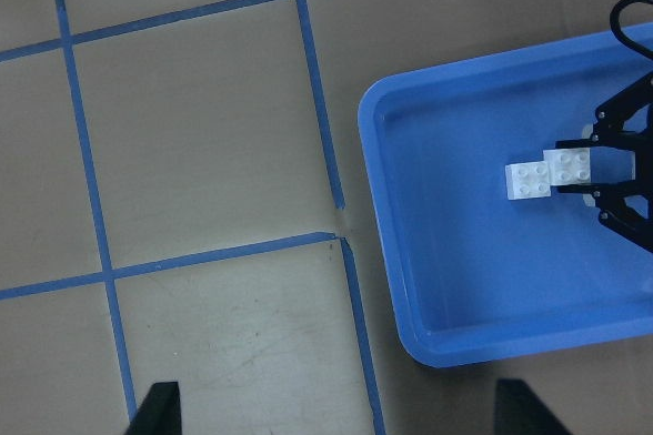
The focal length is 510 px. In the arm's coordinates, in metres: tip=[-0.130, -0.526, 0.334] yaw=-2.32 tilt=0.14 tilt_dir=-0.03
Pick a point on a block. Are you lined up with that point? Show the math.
Block: pixel (528, 178)
Where the gripper would land: (346, 259)
Gap right in the picture ≈ 0.164 m
Gap up in the picture ≈ 0.076 m
Picture right, in the arm's axes = (cos(yaw), sin(yaw)) = (cos(-2.32), sin(-2.32)) = (-0.681, -0.732)
Picture up, in the arm's axes = (-sin(yaw), cos(yaw)) = (0.732, -0.681)
Move = gap right * picture right + gap up * picture up = 0.164 * (-0.681, -0.732) + 0.076 * (0.732, -0.681) = (-0.056, -0.172) m
Target = tip + move = (-0.130, -0.526) + (-0.056, -0.172) = (-0.186, -0.698) m
Distance to move = sqrt((-0.056)^2 + (-0.172)^2) = 0.181 m
Lined up (within 0.02 m)? 0.181 >= 0.02, so no
